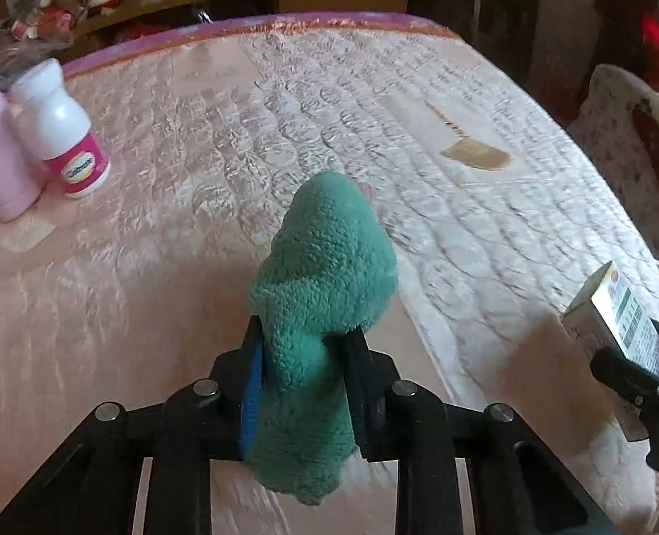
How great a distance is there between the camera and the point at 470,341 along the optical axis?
0.544 ft

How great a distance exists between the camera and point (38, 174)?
0.629 feet

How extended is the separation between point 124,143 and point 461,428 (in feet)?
1.007

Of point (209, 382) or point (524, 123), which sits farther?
point (524, 123)

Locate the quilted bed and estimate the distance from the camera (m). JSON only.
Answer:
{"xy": [180, 200], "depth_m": 0.202}

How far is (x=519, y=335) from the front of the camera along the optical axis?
16.8 centimetres

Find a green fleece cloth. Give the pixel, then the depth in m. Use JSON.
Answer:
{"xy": [324, 285], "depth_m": 0.107}

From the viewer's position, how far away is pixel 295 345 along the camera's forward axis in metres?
0.100

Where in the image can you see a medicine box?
[619, 322]

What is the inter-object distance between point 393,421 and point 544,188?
26.4 centimetres

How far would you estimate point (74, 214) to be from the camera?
191mm

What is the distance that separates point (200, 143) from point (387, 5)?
3.972ft

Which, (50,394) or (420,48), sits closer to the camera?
(50,394)

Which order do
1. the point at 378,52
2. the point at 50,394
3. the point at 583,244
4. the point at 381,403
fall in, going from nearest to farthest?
the point at 381,403, the point at 50,394, the point at 583,244, the point at 378,52

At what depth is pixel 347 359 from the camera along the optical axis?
0.095m

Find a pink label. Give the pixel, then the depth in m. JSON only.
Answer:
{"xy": [78, 165], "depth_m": 0.177}

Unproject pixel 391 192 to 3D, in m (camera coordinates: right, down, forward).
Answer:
(0.043, -0.051, 0.218)

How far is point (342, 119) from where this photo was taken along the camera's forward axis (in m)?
0.261

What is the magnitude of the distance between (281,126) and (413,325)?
0.612 ft

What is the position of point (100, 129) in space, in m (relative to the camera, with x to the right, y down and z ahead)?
(-0.224, -0.135, 0.245)

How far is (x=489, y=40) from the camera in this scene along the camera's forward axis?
0.940 m
